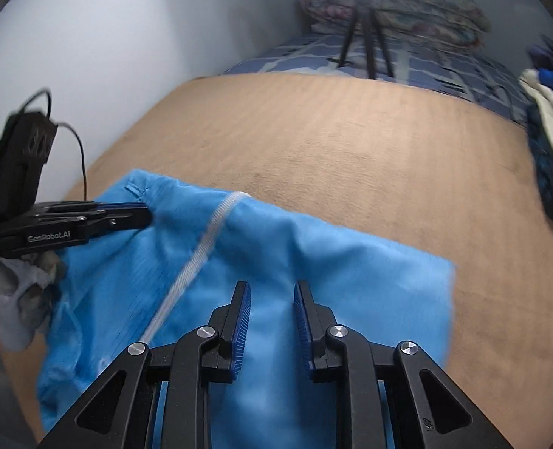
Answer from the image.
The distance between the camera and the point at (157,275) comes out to 140 mm.
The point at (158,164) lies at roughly 275 mm from the camera.
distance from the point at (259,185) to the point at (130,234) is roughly 120 mm
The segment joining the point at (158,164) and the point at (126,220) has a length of 156 mm.
